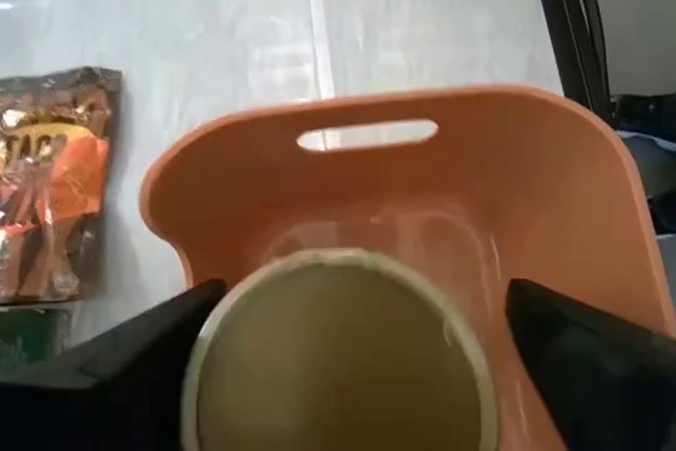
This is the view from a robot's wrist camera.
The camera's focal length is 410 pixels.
**Tell me which is closer to the gripper: the orange tray at (531, 163) or the tan-lidded jar at (337, 352).**
tan-lidded jar

